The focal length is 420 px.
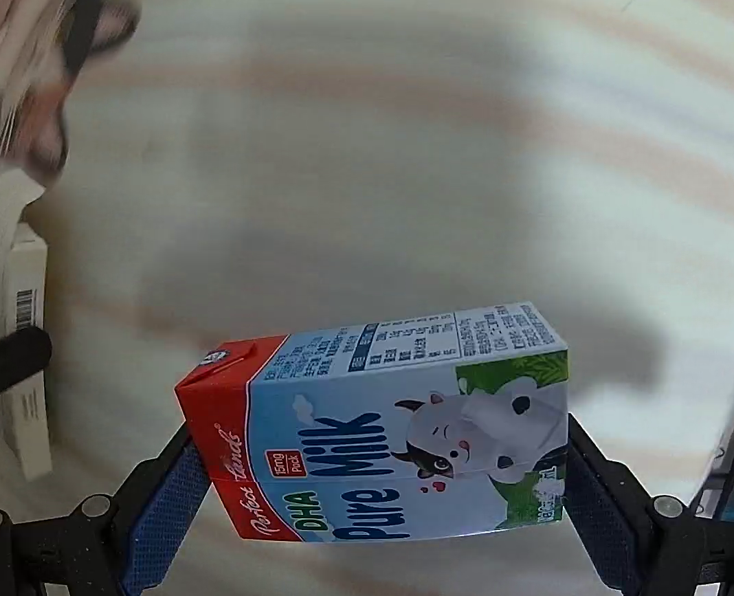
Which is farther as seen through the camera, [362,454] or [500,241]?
[500,241]

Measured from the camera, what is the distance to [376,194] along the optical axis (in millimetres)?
195

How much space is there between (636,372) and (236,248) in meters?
0.215

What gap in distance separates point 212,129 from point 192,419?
167mm

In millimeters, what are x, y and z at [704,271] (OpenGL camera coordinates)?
(173, 14, -166)

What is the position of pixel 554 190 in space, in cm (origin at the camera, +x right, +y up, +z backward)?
(8.7, 5.0, -17.9)

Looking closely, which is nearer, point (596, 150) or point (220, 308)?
point (596, 150)

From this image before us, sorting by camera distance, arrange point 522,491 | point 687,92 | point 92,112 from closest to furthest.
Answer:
point 522,491 → point 687,92 → point 92,112

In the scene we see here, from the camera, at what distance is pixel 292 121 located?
19.8cm

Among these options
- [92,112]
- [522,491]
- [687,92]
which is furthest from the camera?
[92,112]

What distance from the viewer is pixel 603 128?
0.170 metres

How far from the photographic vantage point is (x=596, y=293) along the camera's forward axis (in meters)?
0.180

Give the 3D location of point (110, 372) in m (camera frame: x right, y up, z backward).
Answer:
(-0.169, -0.048, -0.239)

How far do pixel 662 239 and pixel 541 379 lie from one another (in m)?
0.148

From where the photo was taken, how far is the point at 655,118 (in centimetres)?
16.3

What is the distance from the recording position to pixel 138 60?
21.0cm

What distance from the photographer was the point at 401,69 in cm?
18.5

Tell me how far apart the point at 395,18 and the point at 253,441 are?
20.1 centimetres

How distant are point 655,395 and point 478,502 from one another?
0.151m

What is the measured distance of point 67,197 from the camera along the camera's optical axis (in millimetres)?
231

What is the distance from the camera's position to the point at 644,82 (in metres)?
0.161

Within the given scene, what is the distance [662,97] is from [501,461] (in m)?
0.199

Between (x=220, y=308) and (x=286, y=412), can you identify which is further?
(x=220, y=308)
